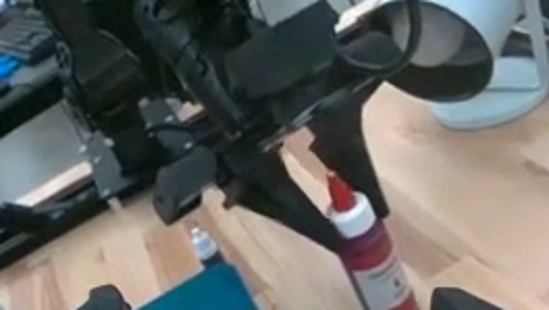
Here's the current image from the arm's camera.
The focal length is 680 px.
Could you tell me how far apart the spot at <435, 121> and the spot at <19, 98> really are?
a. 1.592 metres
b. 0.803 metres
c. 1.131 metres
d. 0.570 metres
b
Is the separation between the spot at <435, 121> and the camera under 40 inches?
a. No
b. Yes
b
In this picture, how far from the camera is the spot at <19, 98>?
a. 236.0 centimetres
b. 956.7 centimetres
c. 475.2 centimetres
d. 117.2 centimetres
d
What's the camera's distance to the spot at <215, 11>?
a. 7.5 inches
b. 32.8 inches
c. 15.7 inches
c
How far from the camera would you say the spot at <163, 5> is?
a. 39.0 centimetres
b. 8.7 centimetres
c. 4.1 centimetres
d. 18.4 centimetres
a
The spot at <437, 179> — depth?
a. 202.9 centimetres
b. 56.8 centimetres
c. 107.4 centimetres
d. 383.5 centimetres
b
